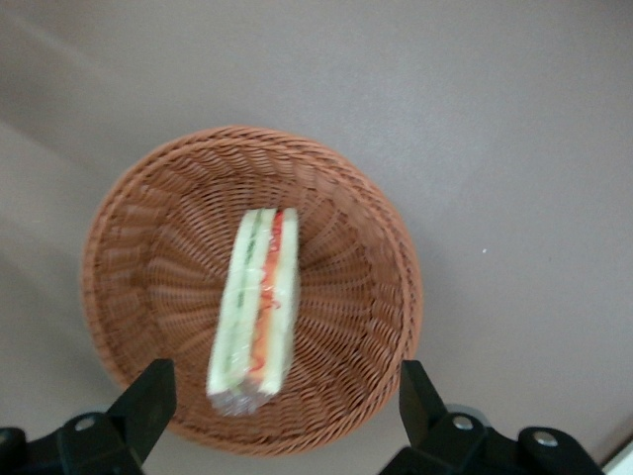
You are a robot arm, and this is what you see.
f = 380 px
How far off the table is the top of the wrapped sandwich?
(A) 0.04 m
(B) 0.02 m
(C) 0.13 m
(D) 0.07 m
(C)
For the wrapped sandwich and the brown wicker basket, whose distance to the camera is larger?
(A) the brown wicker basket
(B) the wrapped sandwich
(A)
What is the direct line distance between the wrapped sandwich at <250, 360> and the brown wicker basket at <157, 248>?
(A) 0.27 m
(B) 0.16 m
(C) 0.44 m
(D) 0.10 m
(B)
